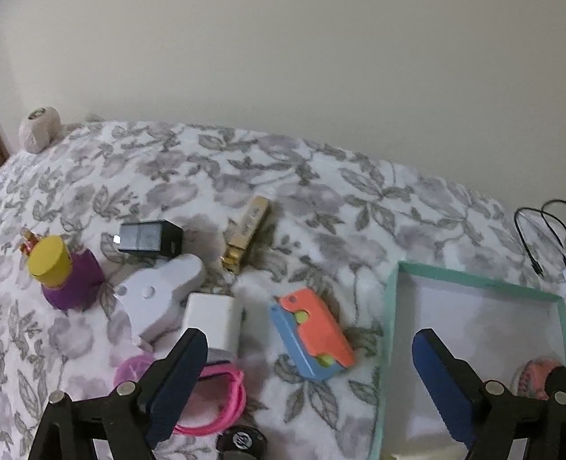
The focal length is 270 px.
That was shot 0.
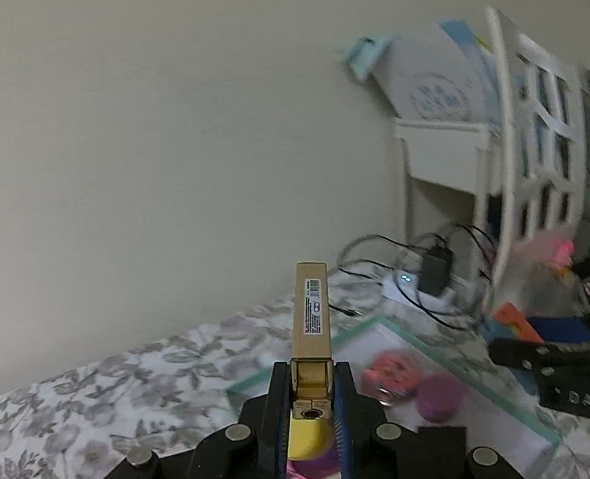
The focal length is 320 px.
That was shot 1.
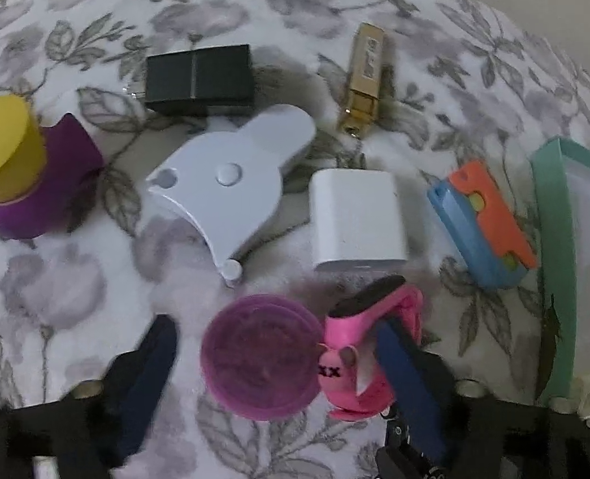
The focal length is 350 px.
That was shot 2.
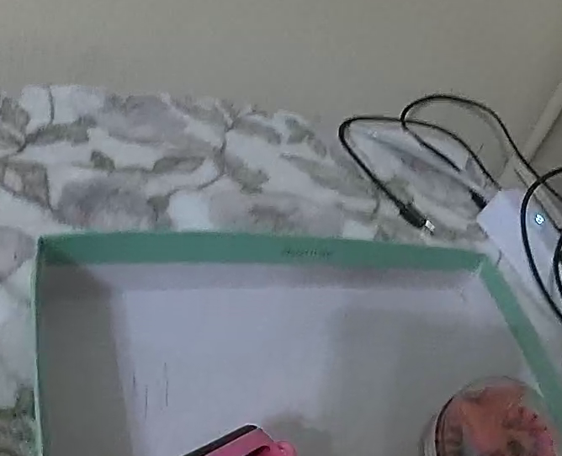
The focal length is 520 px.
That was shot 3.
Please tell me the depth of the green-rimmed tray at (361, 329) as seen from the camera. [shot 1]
about 400 mm
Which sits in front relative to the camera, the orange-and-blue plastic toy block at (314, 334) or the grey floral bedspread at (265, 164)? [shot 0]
the orange-and-blue plastic toy block
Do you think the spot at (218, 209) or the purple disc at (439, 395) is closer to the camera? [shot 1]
the purple disc at (439, 395)
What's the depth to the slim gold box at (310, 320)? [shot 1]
about 126 mm
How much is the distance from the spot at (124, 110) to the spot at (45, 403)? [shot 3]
about 209 mm
